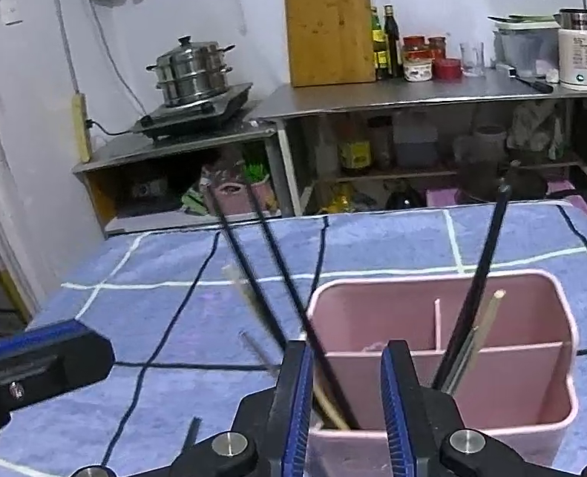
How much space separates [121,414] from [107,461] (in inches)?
2.23

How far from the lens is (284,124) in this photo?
4.254ft

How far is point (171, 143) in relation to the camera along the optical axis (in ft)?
4.428

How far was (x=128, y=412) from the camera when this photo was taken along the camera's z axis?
0.398 metres

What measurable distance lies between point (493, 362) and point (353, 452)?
0.091 metres

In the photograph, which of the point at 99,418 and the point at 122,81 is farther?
the point at 122,81

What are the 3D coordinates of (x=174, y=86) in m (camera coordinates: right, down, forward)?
(-0.401, -0.497, 1.416)

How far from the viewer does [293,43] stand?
1.552 meters

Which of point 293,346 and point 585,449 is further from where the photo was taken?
point 585,449

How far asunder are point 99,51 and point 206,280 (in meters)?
1.382

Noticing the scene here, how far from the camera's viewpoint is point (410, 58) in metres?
1.442

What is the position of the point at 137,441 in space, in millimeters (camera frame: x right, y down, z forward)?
(-144, 180, 366)

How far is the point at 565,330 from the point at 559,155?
148.9cm

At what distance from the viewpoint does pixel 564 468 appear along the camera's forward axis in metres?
0.250

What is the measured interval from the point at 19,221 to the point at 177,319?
1032 millimetres

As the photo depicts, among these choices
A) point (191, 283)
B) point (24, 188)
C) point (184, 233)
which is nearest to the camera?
point (191, 283)

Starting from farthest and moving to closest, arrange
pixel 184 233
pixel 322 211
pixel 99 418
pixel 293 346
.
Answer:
pixel 322 211 → pixel 184 233 → pixel 99 418 → pixel 293 346

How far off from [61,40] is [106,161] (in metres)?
0.477

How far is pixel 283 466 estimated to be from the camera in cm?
7.6

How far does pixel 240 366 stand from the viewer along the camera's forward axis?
428 millimetres

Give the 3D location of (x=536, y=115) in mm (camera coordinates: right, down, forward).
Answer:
(807, -420, 1338)

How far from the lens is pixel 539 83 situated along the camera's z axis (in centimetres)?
110.9

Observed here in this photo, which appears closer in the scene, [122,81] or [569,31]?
[569,31]
